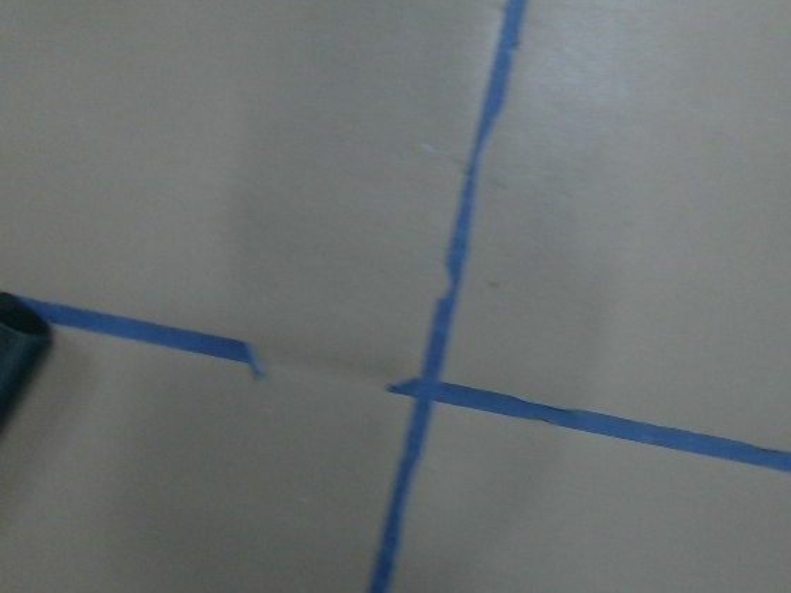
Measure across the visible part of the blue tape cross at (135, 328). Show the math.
Actual size ≈ 12.1 cm
Edge pixels: (18, 298), (257, 361)
Size in the image = √((257 − 18)² + (361 − 298)²) = 247 px
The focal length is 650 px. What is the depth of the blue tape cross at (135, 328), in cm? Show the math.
Depth = focal length × actual size / size in the image = 650 × 12.1 / 247 = 31.8 cm
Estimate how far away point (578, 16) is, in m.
0.335
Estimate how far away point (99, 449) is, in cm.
31.7
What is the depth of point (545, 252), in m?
0.329
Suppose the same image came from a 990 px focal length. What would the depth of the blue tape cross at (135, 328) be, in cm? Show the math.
Depth = focal length × actual size / size in the image = 990 × 12.1 / 247 = 48.5 cm
